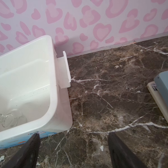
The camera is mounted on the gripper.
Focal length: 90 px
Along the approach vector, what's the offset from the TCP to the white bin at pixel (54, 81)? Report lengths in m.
0.094 meters along the approach axis.
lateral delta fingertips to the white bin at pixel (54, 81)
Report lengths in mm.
From here, 31 millimeters to the left.
